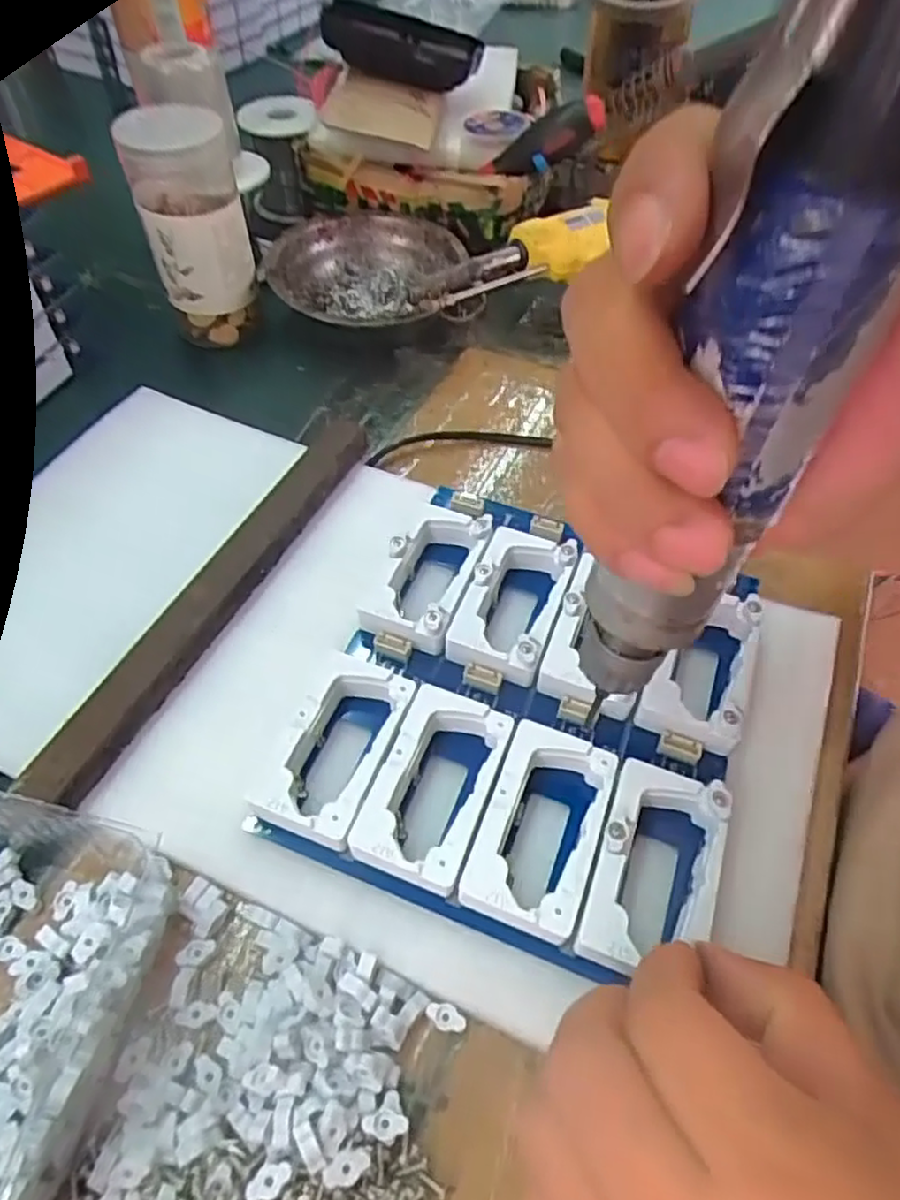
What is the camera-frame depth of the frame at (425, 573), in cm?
31.7
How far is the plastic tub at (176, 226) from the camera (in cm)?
42.9
